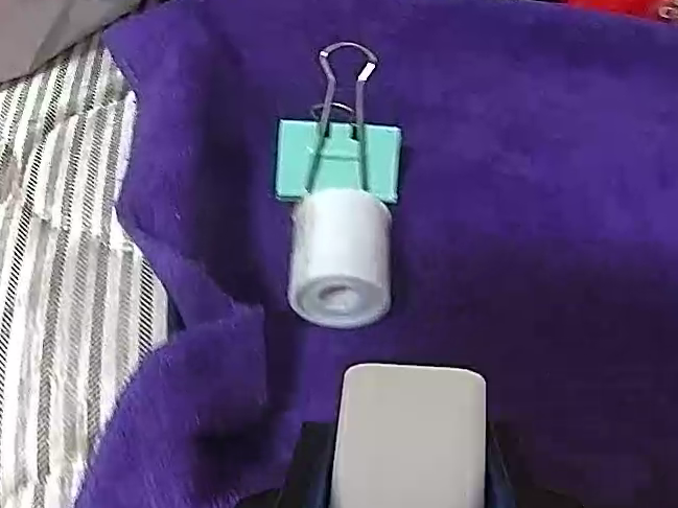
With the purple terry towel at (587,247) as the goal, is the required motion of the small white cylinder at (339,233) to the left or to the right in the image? right
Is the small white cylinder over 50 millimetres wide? no
